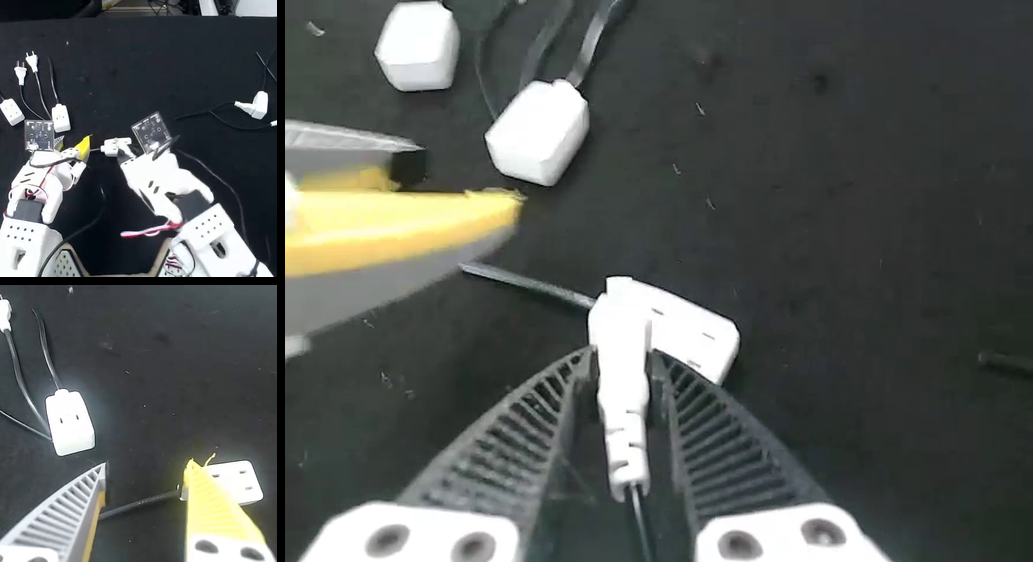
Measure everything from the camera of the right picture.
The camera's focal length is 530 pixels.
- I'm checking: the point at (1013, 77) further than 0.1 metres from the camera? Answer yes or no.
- Yes
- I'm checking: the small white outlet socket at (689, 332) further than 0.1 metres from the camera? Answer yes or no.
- Yes
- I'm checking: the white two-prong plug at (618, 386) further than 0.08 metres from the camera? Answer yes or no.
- Yes
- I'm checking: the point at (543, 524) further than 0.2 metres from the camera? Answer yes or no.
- No
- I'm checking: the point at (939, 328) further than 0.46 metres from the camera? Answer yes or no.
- No
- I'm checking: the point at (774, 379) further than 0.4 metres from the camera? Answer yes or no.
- No
